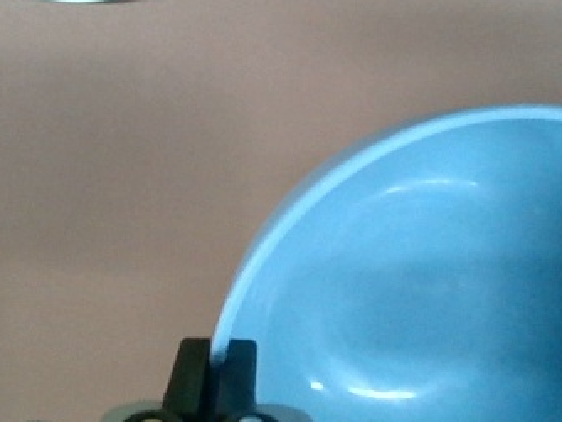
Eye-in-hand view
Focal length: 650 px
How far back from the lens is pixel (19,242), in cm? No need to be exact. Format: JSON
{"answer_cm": 44}
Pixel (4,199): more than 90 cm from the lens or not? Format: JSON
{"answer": false}
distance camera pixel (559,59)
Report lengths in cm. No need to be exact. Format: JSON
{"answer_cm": 39}
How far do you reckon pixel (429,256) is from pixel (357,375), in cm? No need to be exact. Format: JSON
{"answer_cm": 4}
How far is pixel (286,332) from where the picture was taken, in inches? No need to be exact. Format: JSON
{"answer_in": 7}
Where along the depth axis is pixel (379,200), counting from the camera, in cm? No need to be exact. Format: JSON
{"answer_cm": 18}
